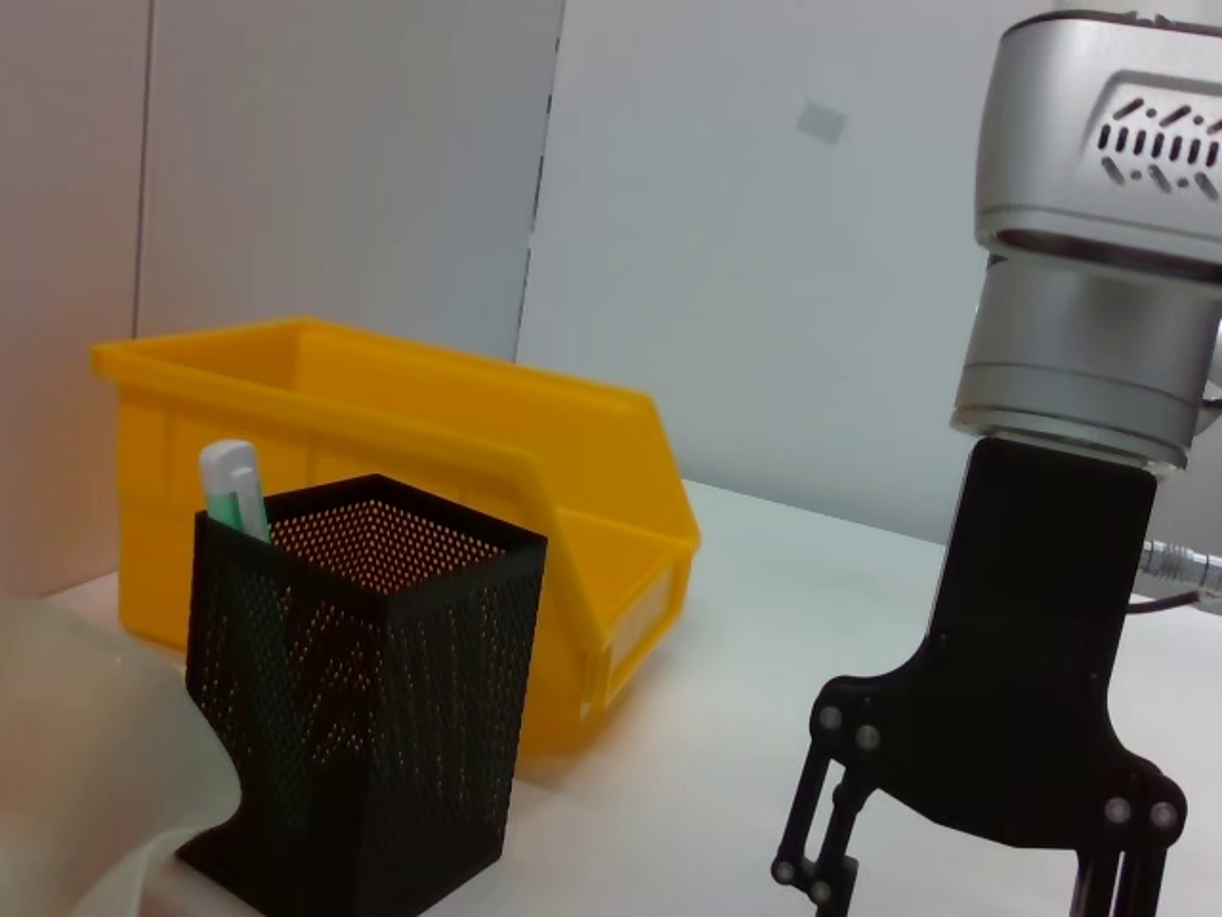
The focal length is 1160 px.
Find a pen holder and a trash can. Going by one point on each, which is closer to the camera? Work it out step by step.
Pen holder: pixel (365, 726), depth ≈ 29.7 cm
Trash can: pixel (403, 449), depth ≈ 40.4 cm
Depths: 29.7 < 40.4
Closer to the camera: pen holder
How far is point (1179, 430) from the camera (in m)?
0.25
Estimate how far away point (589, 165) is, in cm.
84.5
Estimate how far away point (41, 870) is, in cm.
32.3
